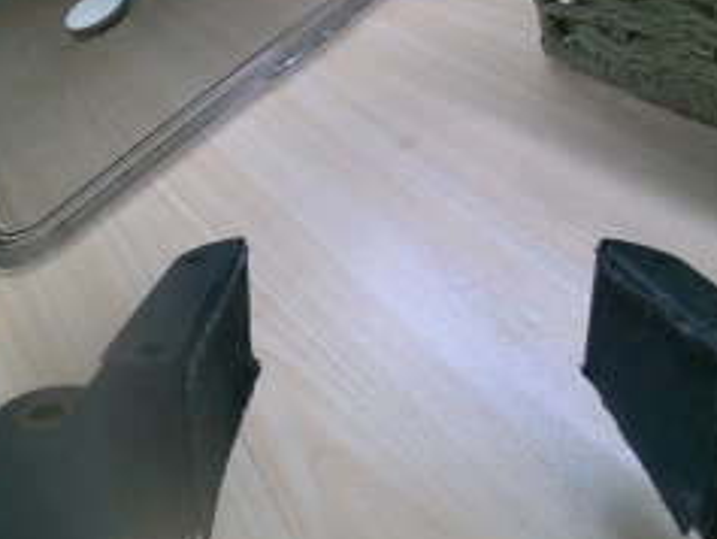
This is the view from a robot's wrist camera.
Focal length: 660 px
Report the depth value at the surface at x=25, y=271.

9.4 inches

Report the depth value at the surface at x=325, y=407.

6.4 inches

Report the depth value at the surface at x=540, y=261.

6.5 inches

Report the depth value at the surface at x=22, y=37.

14.5 inches

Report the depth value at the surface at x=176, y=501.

3.0 inches

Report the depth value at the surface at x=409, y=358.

6.4 inches

